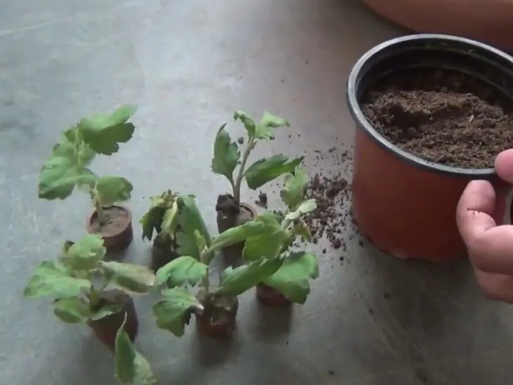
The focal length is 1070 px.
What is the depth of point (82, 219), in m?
0.632
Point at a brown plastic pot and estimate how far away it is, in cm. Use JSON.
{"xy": [412, 180], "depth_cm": 57.1}
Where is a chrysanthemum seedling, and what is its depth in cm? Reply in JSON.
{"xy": [243, 172], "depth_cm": 59.5}
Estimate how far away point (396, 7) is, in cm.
76.5
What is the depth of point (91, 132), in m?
0.554
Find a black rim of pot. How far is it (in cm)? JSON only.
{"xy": [473, 47], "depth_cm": 62.1}
